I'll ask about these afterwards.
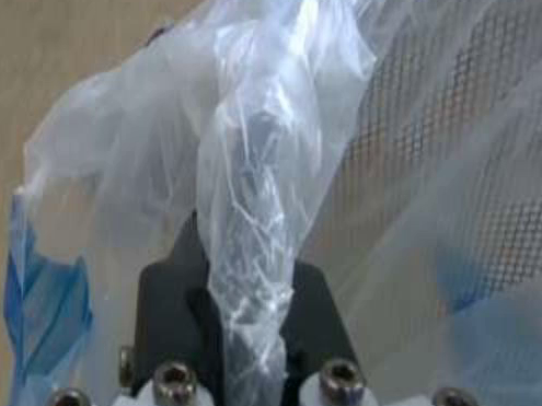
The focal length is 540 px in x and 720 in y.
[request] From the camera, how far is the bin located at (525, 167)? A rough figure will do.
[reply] The depth is 22 cm.
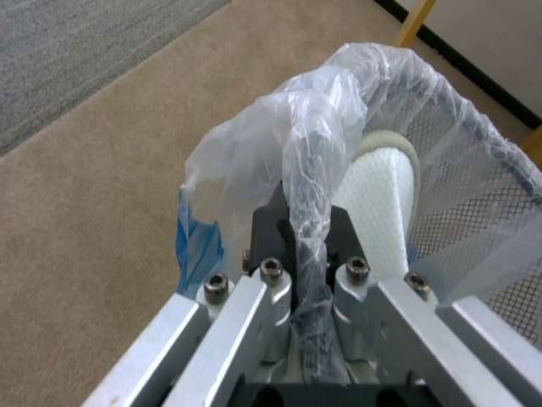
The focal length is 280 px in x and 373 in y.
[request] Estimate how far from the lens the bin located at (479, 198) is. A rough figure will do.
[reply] I'd say 20 cm.
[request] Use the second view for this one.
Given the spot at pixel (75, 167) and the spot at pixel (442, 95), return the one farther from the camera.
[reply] The spot at pixel (75, 167) is the farther one.
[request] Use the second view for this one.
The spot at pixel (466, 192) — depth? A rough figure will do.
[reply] Its depth is about 20 cm.
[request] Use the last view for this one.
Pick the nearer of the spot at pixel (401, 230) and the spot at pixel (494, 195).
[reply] The spot at pixel (401, 230), it seems.
